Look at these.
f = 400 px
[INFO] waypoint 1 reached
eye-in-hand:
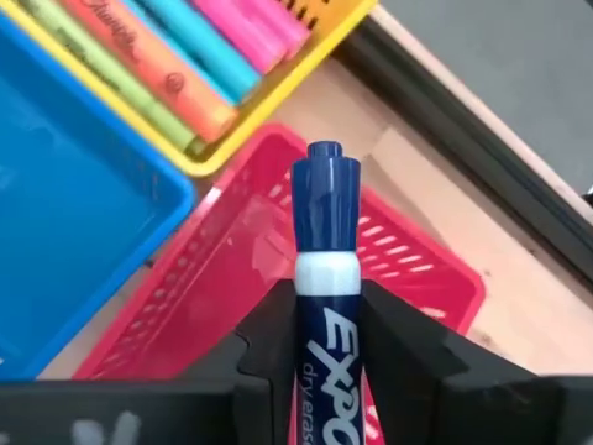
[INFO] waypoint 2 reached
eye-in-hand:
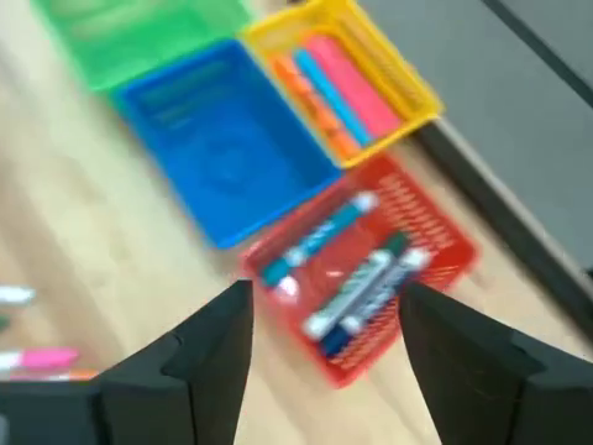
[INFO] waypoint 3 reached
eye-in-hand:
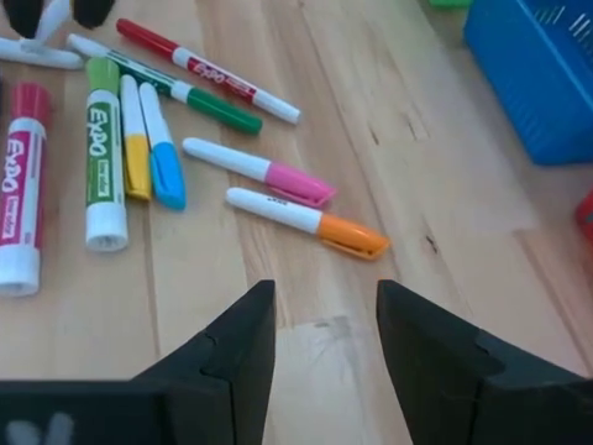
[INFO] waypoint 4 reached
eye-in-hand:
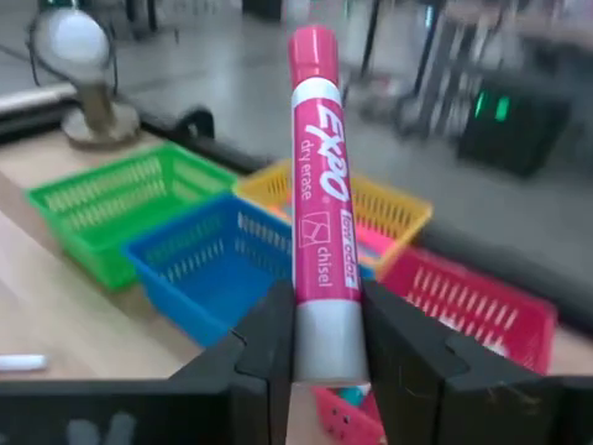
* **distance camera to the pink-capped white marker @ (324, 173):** 0.11 metres
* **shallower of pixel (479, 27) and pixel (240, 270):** Pixel (240, 270)
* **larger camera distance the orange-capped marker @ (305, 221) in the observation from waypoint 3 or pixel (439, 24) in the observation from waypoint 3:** Pixel (439, 24) in the observation from waypoint 3
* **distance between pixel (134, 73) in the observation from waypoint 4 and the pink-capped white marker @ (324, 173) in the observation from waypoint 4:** 3.88 metres
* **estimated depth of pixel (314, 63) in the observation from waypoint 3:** 0.27 metres
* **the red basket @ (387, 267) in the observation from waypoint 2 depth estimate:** 0.33 metres
